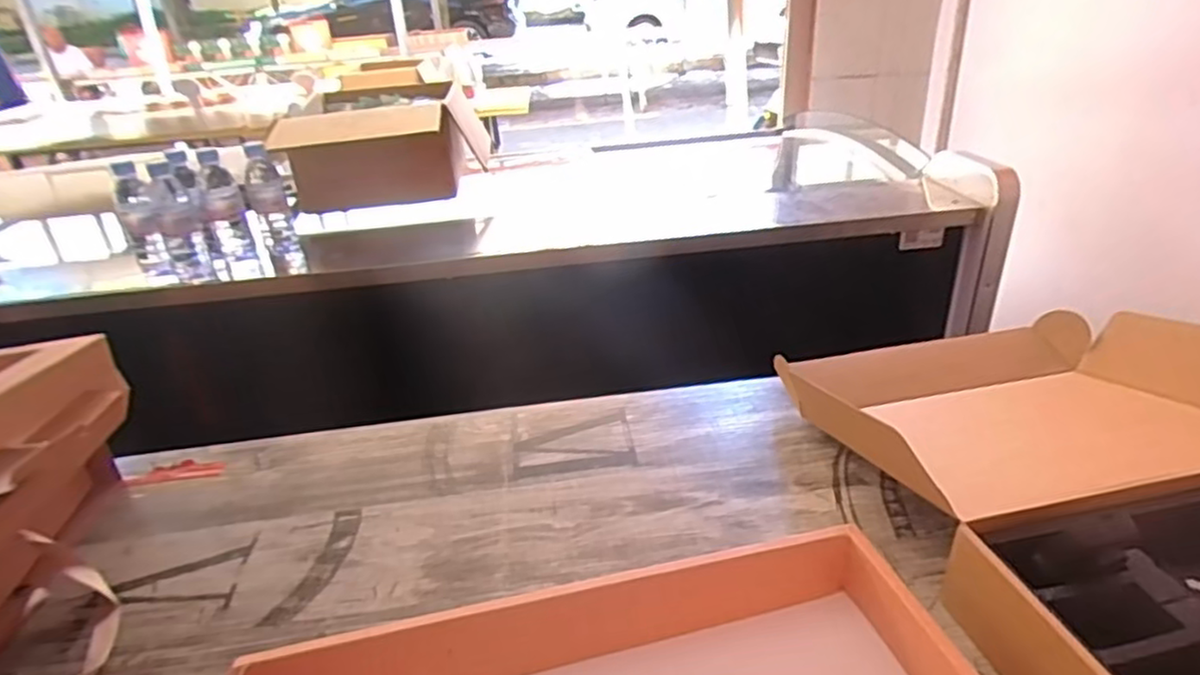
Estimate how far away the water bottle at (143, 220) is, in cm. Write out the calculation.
Edges: (123, 161), (156, 279)
Real size ≈ 19.7 cm
Size in pixels = √((156 - 123)² + (279 - 161)²) = 123 px
Focal length ≈ 680 px
Depth = focal length × real size / size in pixels = 680 × 19.7 / 123 = 108.9 cm
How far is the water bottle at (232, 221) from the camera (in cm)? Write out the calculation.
Edges: (208, 149), (239, 278)
Real size ≈ 22.6 cm
Size in pixels = √((239 - 208)² + (278 - 149)²) = 133 px
Depth = focal length × real size / size in pixels = 680 × 22.6 / 133 = 115.5 cm
